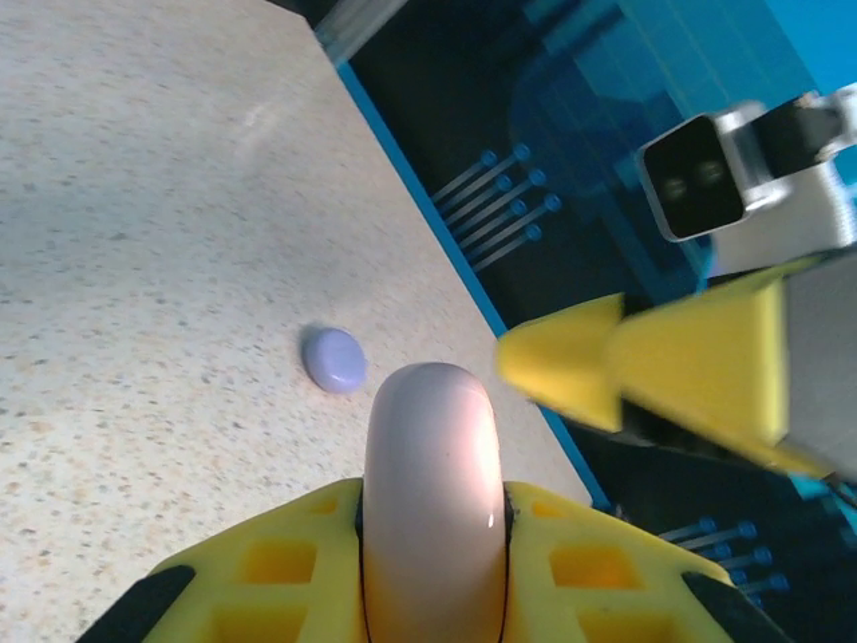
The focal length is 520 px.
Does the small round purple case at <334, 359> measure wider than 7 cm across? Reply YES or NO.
NO.
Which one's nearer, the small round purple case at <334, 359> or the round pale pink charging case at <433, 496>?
The round pale pink charging case.
